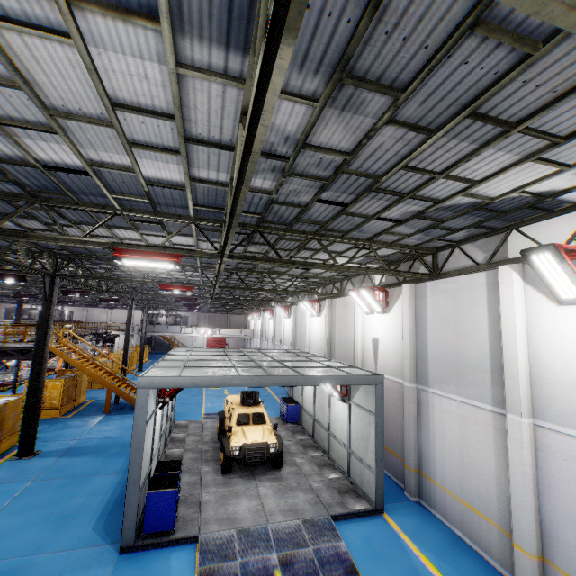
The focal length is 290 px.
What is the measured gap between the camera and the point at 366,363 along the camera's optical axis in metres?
14.5

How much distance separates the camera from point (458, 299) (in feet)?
31.0

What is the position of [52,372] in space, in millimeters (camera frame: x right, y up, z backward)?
(-25652, -9172, -31391)

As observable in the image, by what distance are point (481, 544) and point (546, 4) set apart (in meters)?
11.6

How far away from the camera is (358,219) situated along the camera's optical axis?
318 inches

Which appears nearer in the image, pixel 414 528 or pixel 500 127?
pixel 500 127

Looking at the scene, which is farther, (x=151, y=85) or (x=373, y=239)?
(x=373, y=239)

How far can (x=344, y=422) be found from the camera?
40.3ft

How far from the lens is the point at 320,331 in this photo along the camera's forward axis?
20578 mm

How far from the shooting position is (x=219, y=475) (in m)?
11.3

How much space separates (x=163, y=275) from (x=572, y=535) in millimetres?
20904

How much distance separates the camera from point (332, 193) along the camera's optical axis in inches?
258

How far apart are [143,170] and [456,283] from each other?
9579 millimetres

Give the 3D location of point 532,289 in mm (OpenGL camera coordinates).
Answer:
(6204, -34, -7312)

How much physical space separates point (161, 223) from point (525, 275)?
1030 cm

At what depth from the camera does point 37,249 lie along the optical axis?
528 inches

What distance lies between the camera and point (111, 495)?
33.1 feet

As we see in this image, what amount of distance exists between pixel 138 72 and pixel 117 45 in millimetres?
349

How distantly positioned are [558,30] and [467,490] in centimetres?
1073

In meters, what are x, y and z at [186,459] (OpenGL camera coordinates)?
(-4.40, -7.46, -12.52)

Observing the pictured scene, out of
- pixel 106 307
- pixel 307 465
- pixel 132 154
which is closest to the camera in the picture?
pixel 132 154

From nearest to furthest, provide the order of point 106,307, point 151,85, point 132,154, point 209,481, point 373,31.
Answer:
point 373,31 < point 151,85 < point 132,154 < point 209,481 < point 106,307
